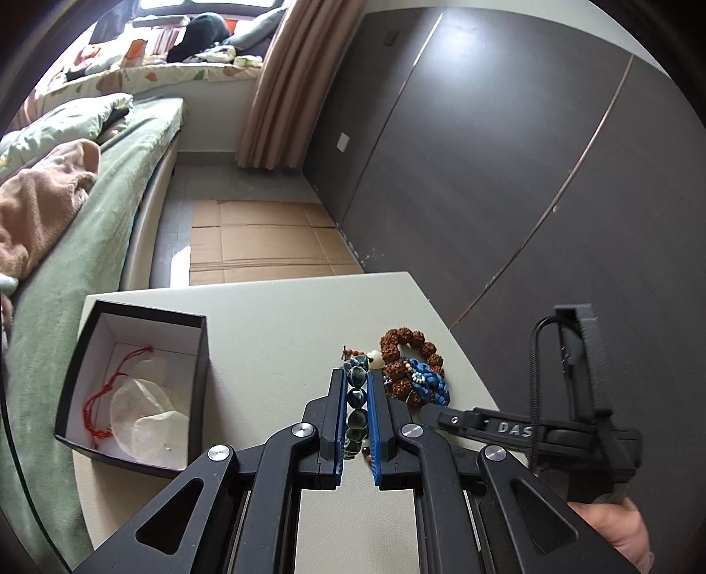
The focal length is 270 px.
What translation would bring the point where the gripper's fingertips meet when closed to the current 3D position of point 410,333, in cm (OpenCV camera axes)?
(6.2, -0.6, 16.9)

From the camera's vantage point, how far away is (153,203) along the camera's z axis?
1.983ft

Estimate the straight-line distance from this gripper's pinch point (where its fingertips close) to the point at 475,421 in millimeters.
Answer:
87

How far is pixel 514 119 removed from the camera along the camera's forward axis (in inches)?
19.04

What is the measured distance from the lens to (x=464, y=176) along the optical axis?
66.2cm

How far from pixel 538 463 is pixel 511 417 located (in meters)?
0.036

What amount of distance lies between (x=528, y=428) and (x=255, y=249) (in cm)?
103.3

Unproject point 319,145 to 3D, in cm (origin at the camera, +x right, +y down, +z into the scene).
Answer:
(-21.0, -94.8, 137.7)

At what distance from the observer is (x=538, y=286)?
52.7 centimetres

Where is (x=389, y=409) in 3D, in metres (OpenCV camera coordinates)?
(0.013, 0.038, 0.094)

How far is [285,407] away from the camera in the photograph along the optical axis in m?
0.215

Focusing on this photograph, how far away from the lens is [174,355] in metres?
0.198

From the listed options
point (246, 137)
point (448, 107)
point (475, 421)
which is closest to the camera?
point (475, 421)

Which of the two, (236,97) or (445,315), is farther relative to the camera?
(236,97)

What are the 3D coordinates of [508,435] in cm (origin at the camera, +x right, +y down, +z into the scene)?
(8.9, 7.4, 12.7)

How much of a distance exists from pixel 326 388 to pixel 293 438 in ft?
0.563

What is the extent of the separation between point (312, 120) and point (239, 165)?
0.491 meters

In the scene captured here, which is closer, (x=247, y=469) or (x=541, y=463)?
(x=247, y=469)

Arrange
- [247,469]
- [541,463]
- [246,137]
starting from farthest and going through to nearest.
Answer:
[246,137] → [541,463] → [247,469]

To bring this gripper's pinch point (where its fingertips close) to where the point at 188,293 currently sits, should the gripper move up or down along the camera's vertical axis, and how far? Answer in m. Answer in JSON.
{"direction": "up", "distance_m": 0.049}

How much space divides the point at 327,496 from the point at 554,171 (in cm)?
71.4

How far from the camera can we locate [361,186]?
1085 millimetres

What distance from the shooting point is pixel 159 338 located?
18.3cm

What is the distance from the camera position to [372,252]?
1.062m

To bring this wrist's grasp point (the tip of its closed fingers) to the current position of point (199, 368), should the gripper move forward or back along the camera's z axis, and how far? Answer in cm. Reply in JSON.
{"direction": "forward", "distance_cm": 3.2}

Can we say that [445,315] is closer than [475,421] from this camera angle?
No

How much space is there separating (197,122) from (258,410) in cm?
163.0
